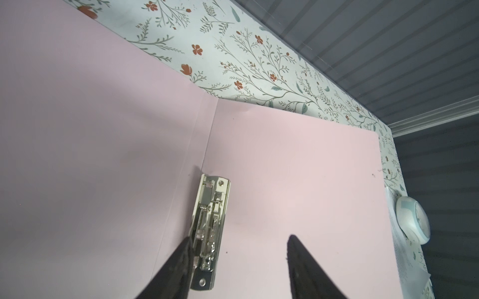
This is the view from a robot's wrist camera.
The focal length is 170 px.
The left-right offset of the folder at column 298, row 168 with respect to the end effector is 7 centimeters to the right.
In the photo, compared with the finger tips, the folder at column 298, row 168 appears higher.
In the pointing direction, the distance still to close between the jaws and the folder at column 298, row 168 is 11 centimeters.
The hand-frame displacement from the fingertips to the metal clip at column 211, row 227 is 3 centimeters to the left, 6 centimeters down and 6 centimeters forward.
